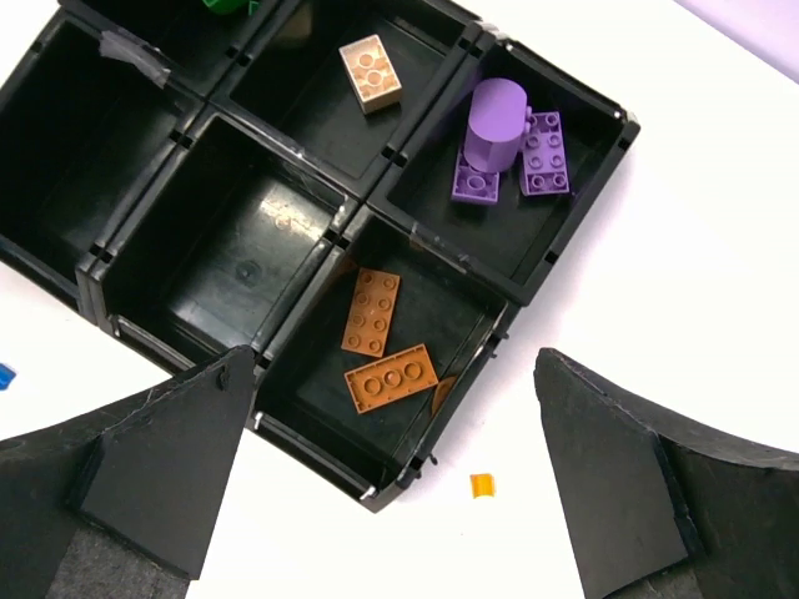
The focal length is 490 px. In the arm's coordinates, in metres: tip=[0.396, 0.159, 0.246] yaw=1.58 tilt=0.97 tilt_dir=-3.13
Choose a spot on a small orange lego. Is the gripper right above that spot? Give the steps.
Small orange lego: pixel (395, 377)
Going straight down, the gripper lands at: (407, 349)
Error right in the image ~ -0.009 m
Error up in the image ~ -0.021 m
Image right, in the arm's axes = (cos(yaw), sin(yaw)) = (cos(1.58), sin(1.58)) = (-0.009, 1.000)
Image up, in the arm's axes = (-sin(yaw), cos(yaw)) = (-1.000, -0.009)
Move = error right * image right + error up * image up = -0.009 * (-0.009, 1.000) + (-0.021) * (-1.000, -0.009) = (0.021, -0.009) m
Target = tip + move = (0.396, 0.159) + (0.021, -0.009) = (0.417, 0.150) m
Distance to move = sqrt(0.021**2 + (-0.009)**2) = 0.023 m
Lined up (within 0.02 m)? 0.023 >= 0.02, so no
